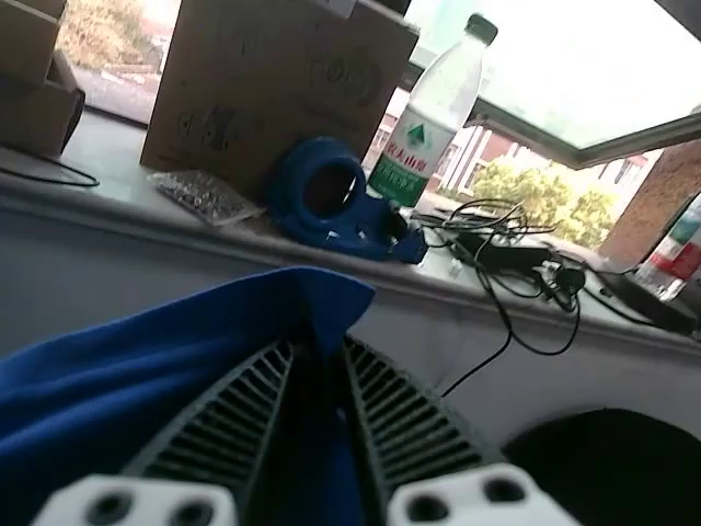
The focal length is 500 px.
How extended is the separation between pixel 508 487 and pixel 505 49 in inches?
36.60

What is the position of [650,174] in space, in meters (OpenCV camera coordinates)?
(0.790, -0.209, 1.293)

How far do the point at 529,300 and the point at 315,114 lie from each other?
1.104ft

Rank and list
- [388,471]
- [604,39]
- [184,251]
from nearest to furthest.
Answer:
[388,471] → [184,251] → [604,39]

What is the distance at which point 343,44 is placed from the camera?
45.4cm

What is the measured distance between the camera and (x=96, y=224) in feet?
1.25

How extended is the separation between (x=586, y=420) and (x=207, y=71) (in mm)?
700

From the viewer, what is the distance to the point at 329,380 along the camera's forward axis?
128 millimetres

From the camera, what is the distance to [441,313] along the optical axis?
0.56m

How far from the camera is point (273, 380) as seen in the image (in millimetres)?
111

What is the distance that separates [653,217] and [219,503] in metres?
1.42

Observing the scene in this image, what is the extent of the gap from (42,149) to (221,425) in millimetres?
385

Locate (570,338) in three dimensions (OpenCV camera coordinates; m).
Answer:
(0.288, 0.106, 0.640)

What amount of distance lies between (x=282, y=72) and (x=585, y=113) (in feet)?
2.62

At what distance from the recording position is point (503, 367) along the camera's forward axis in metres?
0.63

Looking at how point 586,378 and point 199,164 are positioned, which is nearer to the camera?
point 199,164

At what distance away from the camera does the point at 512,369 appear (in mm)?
640

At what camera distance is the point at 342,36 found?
45.1cm

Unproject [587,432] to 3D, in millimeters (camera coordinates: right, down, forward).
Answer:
(359, 261, 740)

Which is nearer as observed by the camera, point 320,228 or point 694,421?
point 320,228

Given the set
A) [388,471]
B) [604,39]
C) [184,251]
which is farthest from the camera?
[604,39]

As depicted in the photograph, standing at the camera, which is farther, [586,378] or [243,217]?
[586,378]

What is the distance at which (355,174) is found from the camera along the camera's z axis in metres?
0.50
